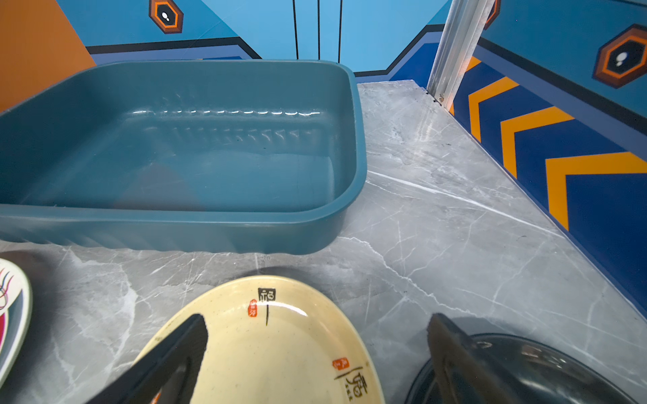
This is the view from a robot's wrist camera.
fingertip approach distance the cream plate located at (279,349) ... 3cm
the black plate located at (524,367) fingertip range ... 14cm
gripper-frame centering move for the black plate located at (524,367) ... Right: 12cm, down: 6cm
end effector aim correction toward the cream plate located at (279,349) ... Left: 2cm, down: 7cm
